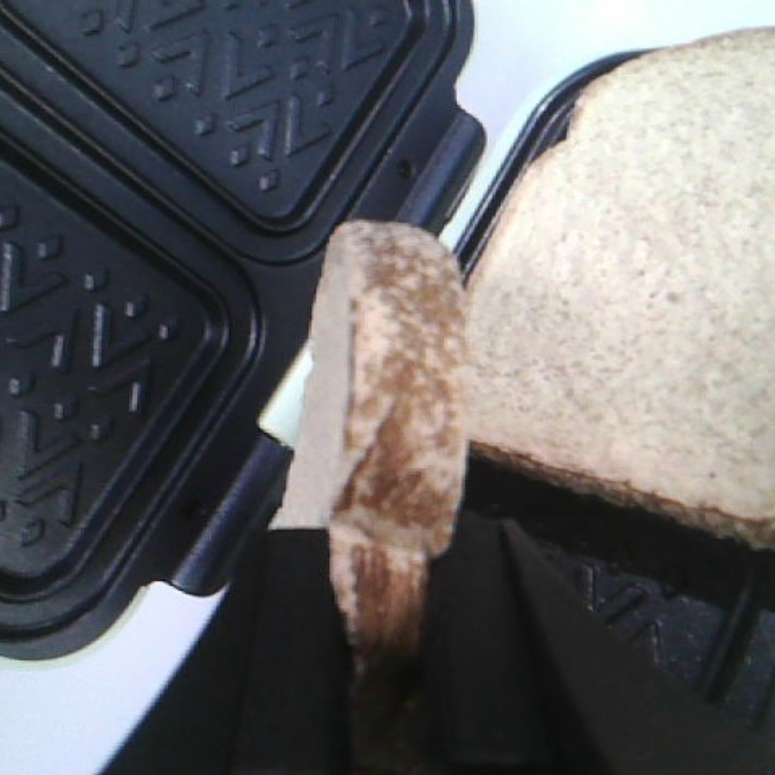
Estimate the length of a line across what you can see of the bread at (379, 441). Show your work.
True size ≈ 6.1 cm
Endpoints: (347, 629), (416, 230)
Size in pixels = √((416 − 347)² + (629 − 230)²) = 405 px
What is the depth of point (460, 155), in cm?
27.4
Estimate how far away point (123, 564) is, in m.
0.229
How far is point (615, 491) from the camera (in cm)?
17.3
